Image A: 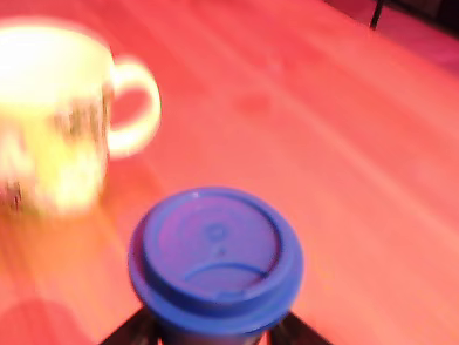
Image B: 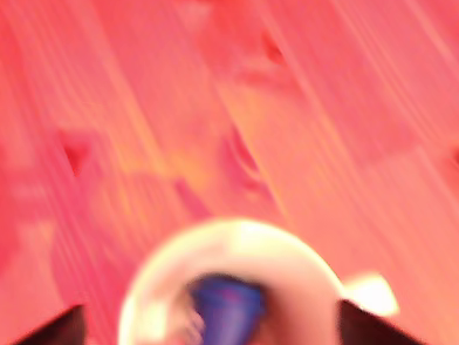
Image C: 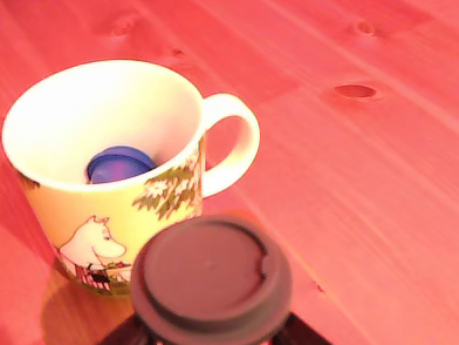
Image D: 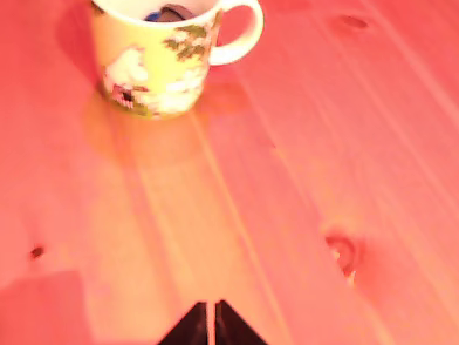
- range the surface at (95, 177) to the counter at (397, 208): 18.6 centimeters
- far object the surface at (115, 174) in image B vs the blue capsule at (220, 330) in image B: the surface at (115, 174) in image B
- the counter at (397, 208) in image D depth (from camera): 33.5 centimeters
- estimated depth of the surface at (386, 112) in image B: 31.9 centimeters
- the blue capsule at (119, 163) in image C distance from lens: 25.1 centimeters
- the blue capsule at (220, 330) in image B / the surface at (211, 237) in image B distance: 4.7 centimeters
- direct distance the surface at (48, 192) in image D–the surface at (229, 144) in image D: 11.9 centimeters
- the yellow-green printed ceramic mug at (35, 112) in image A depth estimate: 24.5 centimeters
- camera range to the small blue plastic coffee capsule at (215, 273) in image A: 9.8 centimeters
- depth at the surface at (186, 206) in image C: 21.7 centimeters
